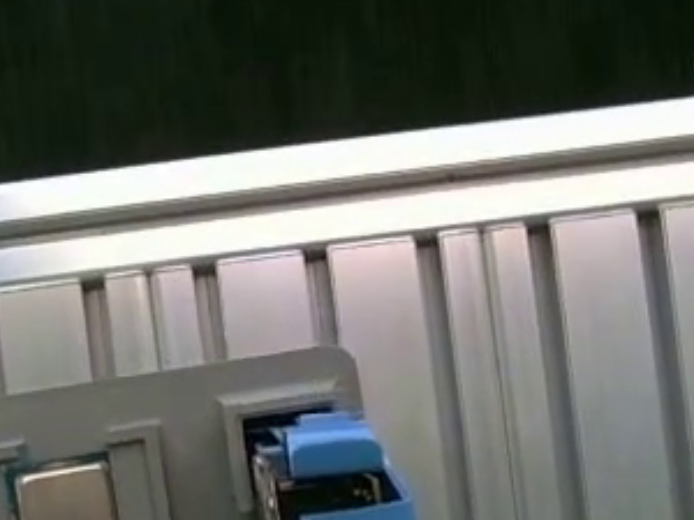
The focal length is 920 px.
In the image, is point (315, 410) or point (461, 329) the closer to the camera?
point (315, 410)

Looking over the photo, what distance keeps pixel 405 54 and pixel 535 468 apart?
0.899 meters

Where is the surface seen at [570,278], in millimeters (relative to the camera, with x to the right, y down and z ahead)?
(78, 7, 336)

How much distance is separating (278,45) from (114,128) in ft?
0.733

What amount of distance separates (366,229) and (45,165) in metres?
0.860

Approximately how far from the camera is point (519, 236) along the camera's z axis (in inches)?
13.24

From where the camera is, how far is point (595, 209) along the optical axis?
0.341 metres

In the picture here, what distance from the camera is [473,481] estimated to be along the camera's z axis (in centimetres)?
32.3

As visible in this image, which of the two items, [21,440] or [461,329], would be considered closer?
[21,440]

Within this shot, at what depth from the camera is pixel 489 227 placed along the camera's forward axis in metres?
0.336

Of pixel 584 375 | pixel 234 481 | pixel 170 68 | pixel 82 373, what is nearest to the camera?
pixel 234 481

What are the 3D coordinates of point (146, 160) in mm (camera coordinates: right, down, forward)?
(-242, -119, 1112)

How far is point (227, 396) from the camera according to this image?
0.309 meters

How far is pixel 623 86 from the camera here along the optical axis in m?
1.193

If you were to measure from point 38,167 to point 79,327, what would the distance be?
84.3 centimetres

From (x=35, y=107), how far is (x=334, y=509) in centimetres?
104.3

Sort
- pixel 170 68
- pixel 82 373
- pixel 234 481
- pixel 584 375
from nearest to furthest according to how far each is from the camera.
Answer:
1. pixel 234 481
2. pixel 82 373
3. pixel 584 375
4. pixel 170 68

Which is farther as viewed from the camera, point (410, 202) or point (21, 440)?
point (410, 202)

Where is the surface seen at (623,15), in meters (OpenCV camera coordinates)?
(0.333, -0.294, 1.208)

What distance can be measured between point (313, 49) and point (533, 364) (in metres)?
0.880

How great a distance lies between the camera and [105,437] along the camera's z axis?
0.964ft

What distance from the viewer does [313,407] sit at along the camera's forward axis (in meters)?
0.301

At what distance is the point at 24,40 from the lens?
1.119m
